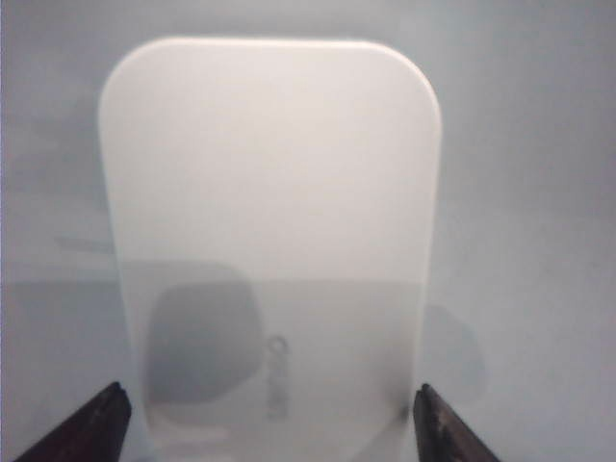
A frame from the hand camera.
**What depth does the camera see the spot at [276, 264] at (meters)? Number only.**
0.096

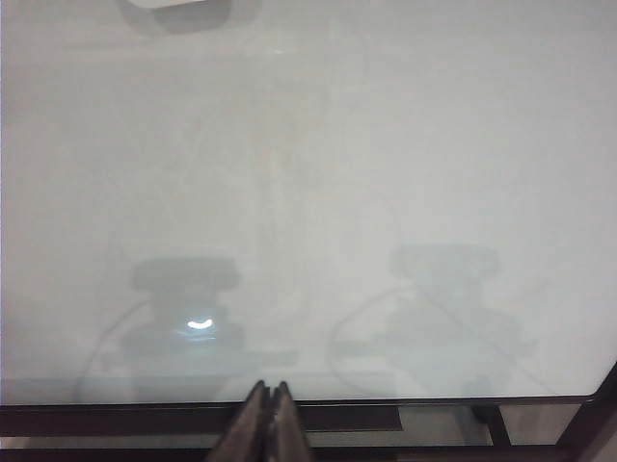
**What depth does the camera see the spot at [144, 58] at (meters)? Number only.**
0.263

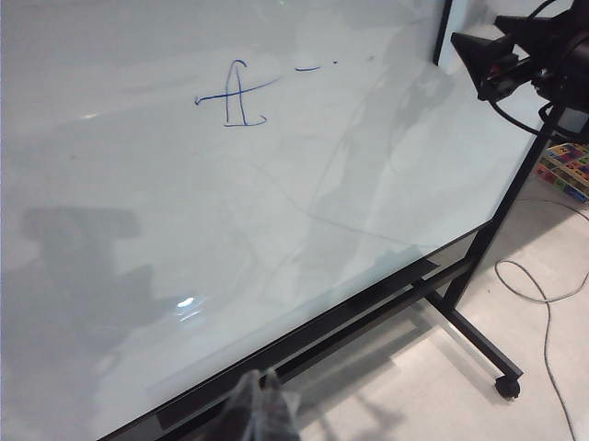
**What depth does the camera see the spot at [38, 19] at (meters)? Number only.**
0.251

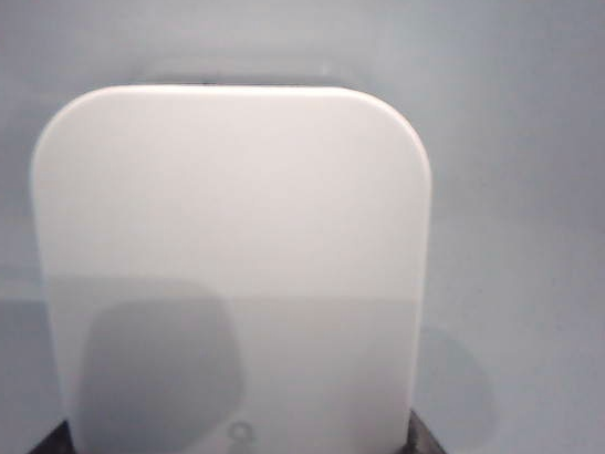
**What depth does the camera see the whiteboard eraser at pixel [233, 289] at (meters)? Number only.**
0.083

